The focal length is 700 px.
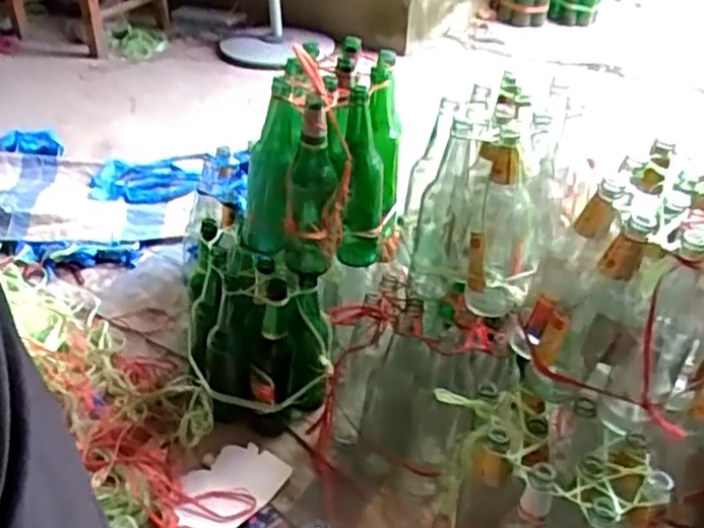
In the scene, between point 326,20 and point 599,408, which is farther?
point 326,20

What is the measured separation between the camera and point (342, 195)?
3.078 ft

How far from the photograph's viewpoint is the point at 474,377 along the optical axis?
1019mm

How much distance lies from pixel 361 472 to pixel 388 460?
0.04m

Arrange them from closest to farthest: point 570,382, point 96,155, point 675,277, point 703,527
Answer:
point 675,277 → point 570,382 → point 703,527 → point 96,155

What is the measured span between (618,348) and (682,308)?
3.46 inches

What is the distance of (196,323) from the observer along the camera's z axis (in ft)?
3.57

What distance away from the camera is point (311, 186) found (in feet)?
3.17

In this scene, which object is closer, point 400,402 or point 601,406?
point 601,406

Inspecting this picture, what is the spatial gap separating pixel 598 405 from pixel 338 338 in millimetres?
513

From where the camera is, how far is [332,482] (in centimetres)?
104.1

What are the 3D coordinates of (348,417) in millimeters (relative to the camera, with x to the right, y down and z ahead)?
(-5, 238, 1083)

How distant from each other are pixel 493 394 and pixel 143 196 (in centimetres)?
104.6

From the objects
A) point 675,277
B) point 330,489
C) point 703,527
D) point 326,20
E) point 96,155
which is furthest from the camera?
point 326,20

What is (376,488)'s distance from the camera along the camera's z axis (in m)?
1.02

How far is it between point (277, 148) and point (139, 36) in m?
1.72

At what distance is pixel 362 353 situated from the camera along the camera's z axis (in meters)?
1.03

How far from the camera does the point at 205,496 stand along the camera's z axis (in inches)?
38.02

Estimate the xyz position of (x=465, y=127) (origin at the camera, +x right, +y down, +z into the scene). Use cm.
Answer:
(13.5, -16.3, 83.9)

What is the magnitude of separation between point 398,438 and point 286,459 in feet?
0.56

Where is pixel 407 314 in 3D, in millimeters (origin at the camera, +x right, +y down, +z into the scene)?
(77, 69, 965)

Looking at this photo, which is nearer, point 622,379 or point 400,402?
point 622,379

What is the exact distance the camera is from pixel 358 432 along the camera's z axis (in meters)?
1.08
